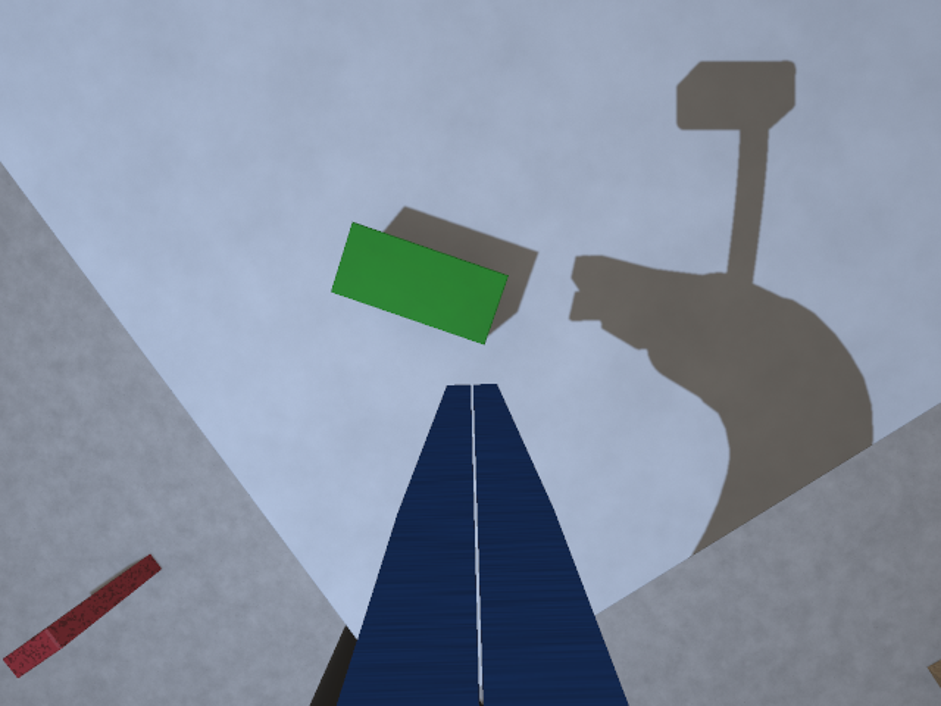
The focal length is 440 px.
- the box at pixel (419, 283) offset left or right of the gripper (mm; use signs: + is right): -31
- pixel (550, 97) left-right offset relative to the gripper (mm; count right as positive): 63
- the box at pixel (419, 283) offset from the fingertips along pointing direction (mm): 132
- pixel (571, 94) left-right relation to gripper: right
- pixel (879, 311) L-R distance from jaws (mm; positive means right): 312
